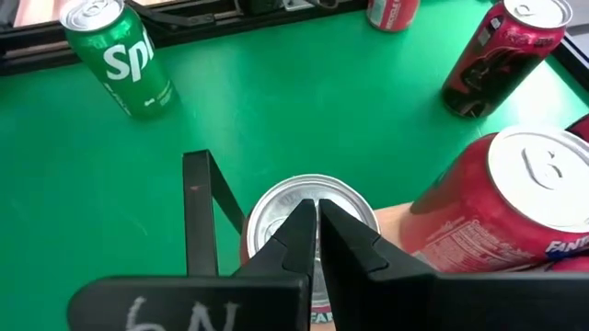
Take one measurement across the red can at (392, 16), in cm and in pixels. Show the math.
Real span ≈ 6.1 cm
Edges: (367, 16), (414, 16)
Span in the image = 414 − 367 = 47 px
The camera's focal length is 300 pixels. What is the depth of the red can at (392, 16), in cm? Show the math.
Distance = focal length × real span ÷ span in the image = 300 × 6.1 ÷ 47 = 38.9 cm
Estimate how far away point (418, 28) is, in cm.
42.0
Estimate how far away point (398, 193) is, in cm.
30.5
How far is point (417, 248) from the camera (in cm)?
21.0
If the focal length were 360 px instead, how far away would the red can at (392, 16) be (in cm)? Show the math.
Distance = focal length × real span ÷ span in the image = 360 × 6.1 ÷ 47 = 46.7 cm
